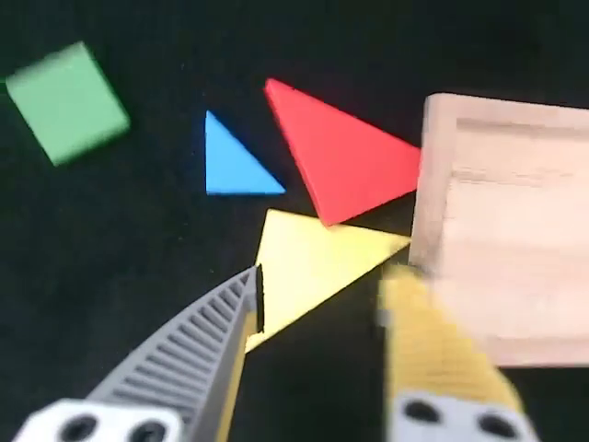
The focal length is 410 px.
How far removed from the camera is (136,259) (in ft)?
0.65

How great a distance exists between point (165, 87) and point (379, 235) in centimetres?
12.2

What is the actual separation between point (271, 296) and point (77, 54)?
5.40 inches

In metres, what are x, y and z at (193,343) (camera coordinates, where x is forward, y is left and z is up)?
(0.095, 0.023, -0.028)

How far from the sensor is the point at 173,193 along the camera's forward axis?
19.6 cm

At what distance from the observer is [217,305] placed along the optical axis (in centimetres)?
11.2

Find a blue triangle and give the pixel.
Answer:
(229, 161)

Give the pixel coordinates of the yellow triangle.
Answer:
(309, 267)

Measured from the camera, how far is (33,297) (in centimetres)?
19.6

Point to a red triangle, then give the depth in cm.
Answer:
(340, 165), 18.9 cm

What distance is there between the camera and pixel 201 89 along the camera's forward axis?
0.640ft

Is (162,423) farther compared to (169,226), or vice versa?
(169,226)

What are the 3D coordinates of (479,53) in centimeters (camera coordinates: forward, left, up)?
(19.9, -8.8, 7.9)

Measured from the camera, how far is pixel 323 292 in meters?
0.20

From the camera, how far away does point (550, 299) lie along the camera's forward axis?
19.9cm

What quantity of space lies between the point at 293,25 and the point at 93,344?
0.18 meters

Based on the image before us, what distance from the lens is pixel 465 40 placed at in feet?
0.65

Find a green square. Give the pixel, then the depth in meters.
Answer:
(67, 104), 0.182 meters

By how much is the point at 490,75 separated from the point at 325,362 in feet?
0.52

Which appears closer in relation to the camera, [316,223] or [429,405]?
[429,405]
